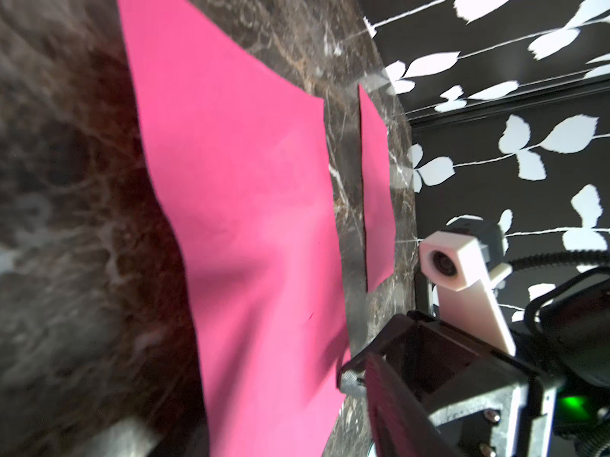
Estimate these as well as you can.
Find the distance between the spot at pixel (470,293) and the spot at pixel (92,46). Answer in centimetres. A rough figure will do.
22 centimetres

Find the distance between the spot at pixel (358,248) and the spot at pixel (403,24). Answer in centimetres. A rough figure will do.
34 centimetres

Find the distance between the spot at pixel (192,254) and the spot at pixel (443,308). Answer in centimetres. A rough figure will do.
19 centimetres

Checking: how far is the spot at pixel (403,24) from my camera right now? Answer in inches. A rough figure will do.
15 inches

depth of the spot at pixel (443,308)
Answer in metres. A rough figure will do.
0.20 metres

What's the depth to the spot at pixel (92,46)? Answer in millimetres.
61 millimetres

